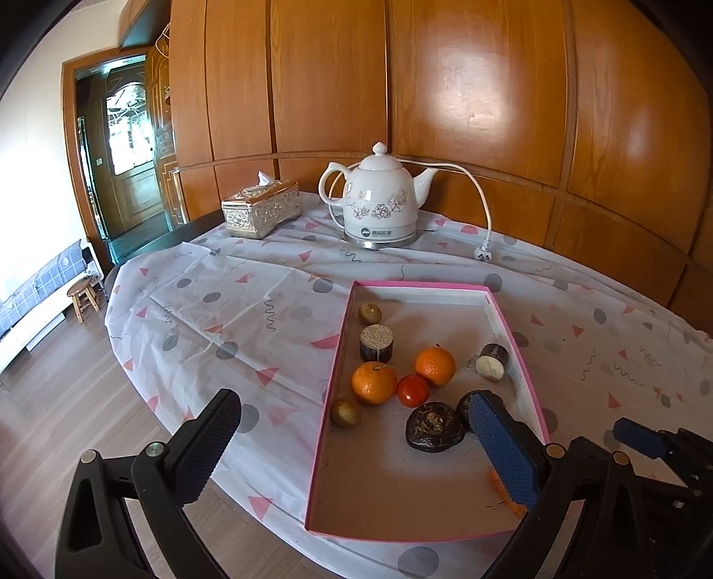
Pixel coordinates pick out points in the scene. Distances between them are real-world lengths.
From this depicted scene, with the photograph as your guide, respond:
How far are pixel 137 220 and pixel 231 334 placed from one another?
13.932 ft

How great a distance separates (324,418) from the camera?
0.20 metres

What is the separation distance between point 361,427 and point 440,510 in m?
0.10

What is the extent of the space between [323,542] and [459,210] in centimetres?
61.0

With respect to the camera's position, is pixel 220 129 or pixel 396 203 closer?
pixel 396 203

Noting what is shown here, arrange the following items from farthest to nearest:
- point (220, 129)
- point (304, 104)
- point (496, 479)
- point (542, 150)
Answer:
point (220, 129) > point (304, 104) > point (542, 150) > point (496, 479)

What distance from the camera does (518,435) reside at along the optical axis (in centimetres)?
7.1

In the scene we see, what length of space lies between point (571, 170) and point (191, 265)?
79.8cm

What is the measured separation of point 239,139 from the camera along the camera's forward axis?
744 millimetres

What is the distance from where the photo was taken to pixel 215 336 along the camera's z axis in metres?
0.33

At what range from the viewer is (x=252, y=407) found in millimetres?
243

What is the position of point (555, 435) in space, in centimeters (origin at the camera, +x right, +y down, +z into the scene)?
(19.9, 12.4, 19.6)

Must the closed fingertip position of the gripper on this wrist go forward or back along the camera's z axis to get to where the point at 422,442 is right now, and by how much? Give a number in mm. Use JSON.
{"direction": "forward", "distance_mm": 61}

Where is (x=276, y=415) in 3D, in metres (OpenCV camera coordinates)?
(-0.073, 0.098, 0.237)

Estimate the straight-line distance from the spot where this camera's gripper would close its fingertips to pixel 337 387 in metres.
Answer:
0.12

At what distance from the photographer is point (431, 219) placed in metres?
0.56

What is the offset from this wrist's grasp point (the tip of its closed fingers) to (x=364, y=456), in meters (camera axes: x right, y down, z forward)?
(0.009, 0.085, 0.072)

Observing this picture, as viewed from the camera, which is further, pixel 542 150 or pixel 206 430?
pixel 542 150

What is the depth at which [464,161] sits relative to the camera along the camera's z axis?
47.5cm

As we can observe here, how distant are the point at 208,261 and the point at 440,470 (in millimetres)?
542

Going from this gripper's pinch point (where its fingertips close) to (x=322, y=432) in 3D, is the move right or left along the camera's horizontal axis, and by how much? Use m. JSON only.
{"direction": "left", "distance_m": 0.025}

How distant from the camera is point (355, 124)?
1.793ft

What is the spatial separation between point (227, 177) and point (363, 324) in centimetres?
90.4

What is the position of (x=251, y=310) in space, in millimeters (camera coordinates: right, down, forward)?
(-146, 0, 369)

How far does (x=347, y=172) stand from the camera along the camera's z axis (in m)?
0.48

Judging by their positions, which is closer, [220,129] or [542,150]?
[542,150]

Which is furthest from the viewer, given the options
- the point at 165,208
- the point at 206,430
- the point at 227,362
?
the point at 165,208
